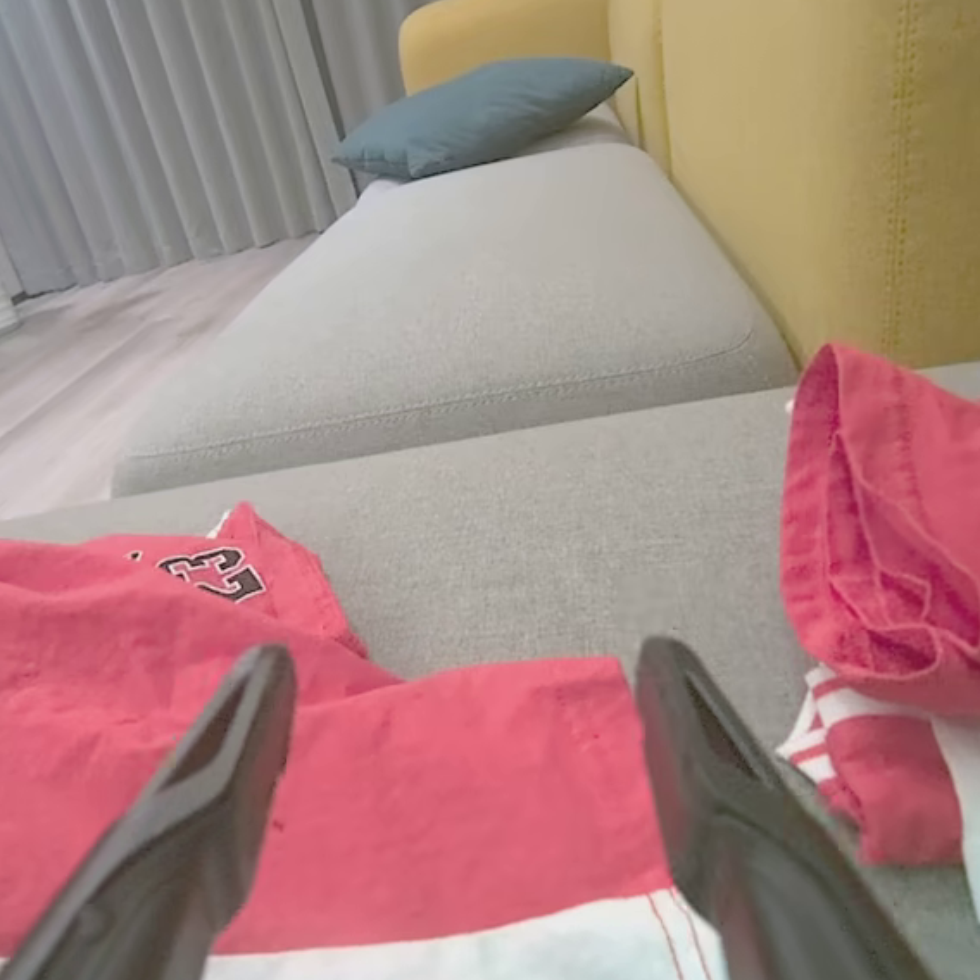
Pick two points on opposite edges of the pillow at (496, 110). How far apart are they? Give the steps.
Real size ~ 52.2 cm
Endpoints: (356, 169), (608, 64)
Size in pixels = sqrt((608 - 356)**2 + (169 - 64)**2) = 273 px
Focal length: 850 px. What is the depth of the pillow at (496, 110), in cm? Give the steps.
Distance from the camera = focal length * real size / size in pixels = 850 * 52.2 / 273 = 162.5 cm
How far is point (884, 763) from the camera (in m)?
0.19
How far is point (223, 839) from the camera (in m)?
0.08
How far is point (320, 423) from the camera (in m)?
0.64
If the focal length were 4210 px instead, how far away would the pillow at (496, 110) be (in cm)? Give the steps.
Distance from the camera = focal length * real size / size in pixels = 4210 * 52.2 / 273 = 805.0 cm
